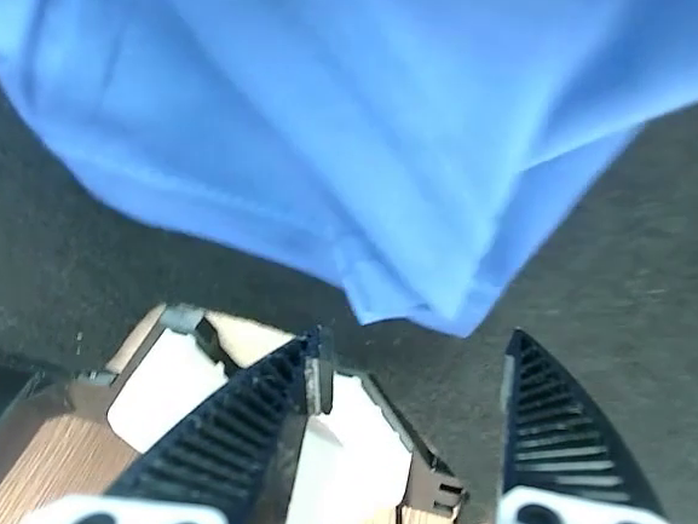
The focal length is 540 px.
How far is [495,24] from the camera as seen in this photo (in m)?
0.094

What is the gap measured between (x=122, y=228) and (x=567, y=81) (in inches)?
4.74

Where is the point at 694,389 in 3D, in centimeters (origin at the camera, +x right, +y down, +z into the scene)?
(9.1, 3.3, 14.0)

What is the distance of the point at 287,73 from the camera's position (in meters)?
0.109

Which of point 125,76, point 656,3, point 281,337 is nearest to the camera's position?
point 656,3

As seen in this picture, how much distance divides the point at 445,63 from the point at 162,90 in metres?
0.060

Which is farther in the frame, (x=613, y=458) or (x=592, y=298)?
(x=592, y=298)

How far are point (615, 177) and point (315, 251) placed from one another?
7.0 cm

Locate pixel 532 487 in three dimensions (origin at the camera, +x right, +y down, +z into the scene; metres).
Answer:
(0.028, 0.034, 0.082)

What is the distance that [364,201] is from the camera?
0.400 feet

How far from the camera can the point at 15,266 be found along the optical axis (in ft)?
0.596

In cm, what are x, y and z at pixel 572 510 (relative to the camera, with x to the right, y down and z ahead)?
(3.2, 3.5, 7.6)

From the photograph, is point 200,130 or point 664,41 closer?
point 664,41

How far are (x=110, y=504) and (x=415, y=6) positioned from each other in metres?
0.092

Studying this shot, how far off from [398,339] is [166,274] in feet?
0.235

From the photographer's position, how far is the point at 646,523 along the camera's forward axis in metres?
0.074

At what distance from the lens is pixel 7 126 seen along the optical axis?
14.2cm

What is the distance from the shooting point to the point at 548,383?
0.107 meters

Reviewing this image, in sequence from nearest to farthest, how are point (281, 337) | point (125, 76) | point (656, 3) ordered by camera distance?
point (656, 3), point (125, 76), point (281, 337)

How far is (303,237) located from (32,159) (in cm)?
7.6

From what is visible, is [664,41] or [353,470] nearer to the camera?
[664,41]

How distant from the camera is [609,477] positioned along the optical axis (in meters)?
0.083

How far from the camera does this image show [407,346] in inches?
6.24
